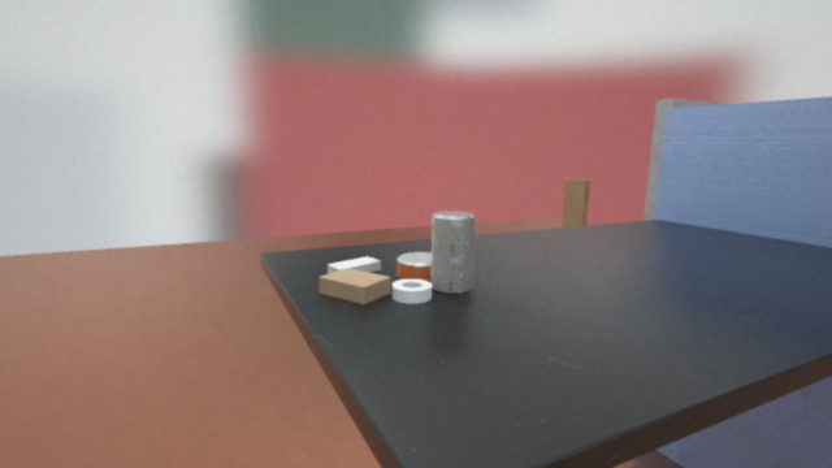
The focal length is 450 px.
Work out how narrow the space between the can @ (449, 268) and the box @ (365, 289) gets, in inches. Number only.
3
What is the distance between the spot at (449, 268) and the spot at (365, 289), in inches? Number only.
5
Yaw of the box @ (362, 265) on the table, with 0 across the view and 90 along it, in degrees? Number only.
44
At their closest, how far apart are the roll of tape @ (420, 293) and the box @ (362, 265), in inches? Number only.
5
